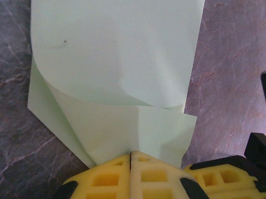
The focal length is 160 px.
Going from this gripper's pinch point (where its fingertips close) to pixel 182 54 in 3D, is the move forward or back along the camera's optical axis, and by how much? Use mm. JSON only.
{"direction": "forward", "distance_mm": 24}

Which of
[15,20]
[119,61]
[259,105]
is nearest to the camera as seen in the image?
[15,20]

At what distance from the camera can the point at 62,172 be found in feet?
0.232

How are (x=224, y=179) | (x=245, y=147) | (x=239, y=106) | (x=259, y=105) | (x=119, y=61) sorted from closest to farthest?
(x=119, y=61) → (x=224, y=179) → (x=239, y=106) → (x=245, y=147) → (x=259, y=105)

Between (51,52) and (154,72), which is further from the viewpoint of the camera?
(154,72)

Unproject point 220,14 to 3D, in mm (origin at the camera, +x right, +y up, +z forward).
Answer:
(83, 80, 150)

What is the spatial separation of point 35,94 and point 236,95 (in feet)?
0.694

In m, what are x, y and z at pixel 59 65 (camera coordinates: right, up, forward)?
(-0.029, 0.014, 0.066)

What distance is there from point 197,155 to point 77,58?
0.132 meters

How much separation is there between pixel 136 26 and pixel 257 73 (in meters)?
0.238

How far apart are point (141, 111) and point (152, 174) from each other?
0.036 meters

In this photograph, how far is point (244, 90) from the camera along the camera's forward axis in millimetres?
210

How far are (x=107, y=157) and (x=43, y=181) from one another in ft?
0.098

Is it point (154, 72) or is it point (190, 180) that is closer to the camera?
point (190, 180)

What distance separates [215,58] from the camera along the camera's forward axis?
0.496ft

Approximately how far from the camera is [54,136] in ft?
0.221

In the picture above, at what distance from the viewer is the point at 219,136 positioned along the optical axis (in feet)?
0.571

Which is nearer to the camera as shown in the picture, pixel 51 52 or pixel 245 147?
pixel 51 52

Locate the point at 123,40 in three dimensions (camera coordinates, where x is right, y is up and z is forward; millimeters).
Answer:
(-4, 31, 84)

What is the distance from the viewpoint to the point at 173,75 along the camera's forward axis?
11.4 cm

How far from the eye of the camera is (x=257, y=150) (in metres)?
0.124

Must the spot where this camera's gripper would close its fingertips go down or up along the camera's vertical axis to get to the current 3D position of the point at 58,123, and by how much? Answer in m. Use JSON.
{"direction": "up", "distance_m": 0.025}

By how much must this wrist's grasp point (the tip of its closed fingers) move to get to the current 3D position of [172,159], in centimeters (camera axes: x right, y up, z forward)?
(3.0, -1.0, 2.8)

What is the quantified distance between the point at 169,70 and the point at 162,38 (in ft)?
0.071

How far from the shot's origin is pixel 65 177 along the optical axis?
0.072 meters

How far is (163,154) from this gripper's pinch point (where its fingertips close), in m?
0.029

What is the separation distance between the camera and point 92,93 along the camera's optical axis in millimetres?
76
